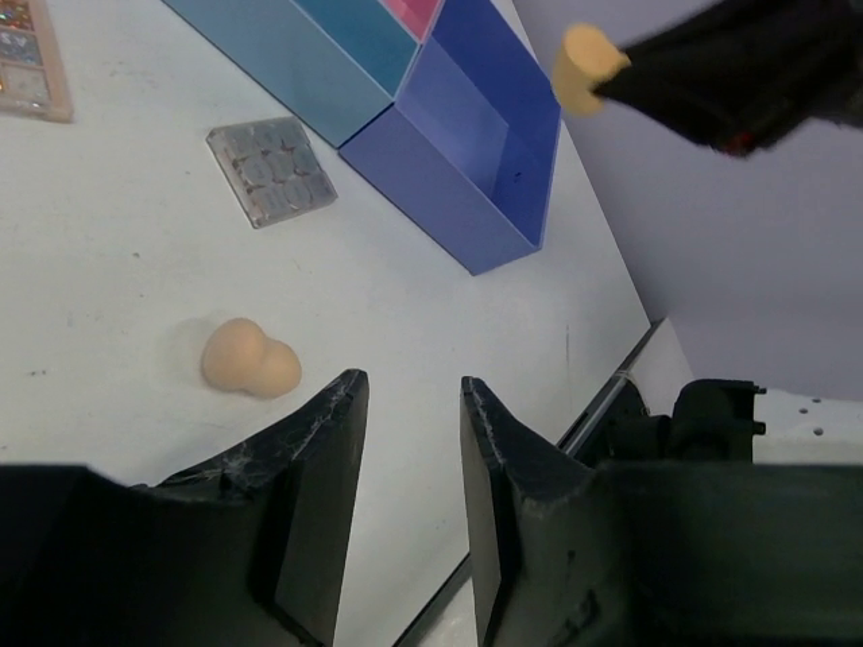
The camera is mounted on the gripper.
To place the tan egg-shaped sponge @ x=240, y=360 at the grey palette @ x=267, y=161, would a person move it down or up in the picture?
up
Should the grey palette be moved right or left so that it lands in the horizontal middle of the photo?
right
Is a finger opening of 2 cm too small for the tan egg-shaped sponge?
yes
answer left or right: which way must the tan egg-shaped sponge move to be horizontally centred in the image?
right
